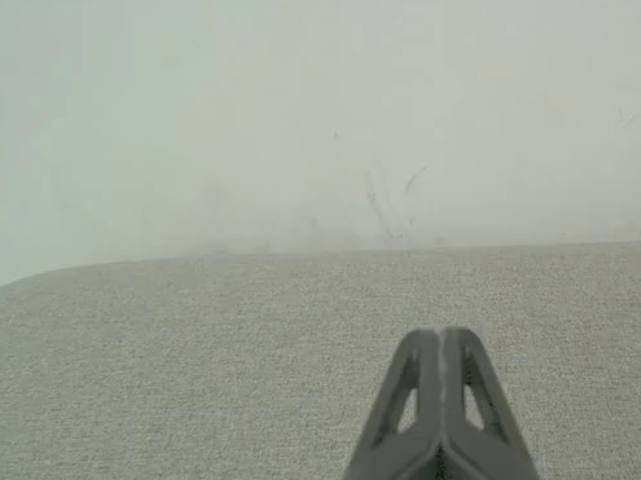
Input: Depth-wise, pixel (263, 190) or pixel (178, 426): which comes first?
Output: pixel (178, 426)
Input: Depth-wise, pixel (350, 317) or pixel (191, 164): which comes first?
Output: pixel (350, 317)
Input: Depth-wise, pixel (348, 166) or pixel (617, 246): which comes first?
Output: pixel (617, 246)
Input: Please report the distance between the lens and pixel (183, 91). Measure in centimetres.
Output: ~55.3 centimetres
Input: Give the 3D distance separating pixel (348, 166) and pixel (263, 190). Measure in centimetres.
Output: ~8.2 centimetres
